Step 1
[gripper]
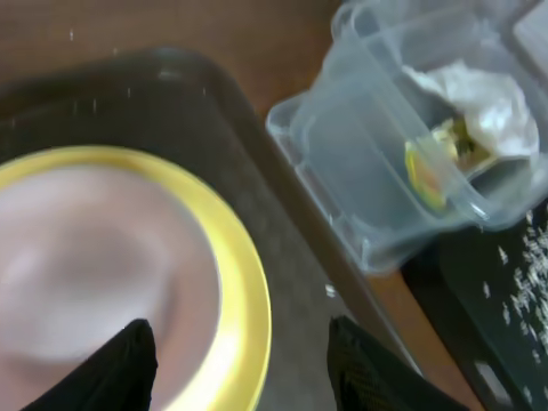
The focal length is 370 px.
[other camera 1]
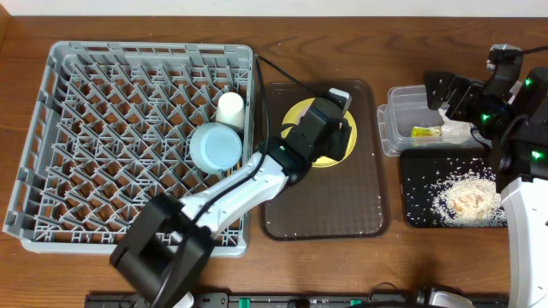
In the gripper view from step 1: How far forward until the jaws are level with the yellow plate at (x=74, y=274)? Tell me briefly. Roughly 96 mm.
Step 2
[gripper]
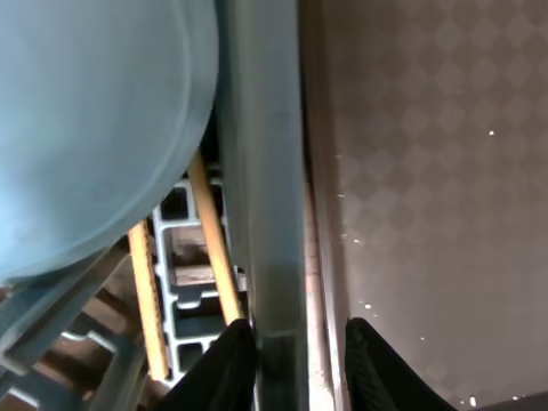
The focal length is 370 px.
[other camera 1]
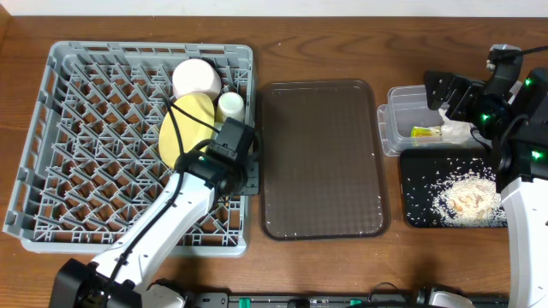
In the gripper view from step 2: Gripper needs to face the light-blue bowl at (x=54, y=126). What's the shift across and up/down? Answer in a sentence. Shift 43 mm left and 56 mm up.
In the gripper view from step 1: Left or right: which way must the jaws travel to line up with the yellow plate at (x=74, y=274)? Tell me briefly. Left, no doubt.
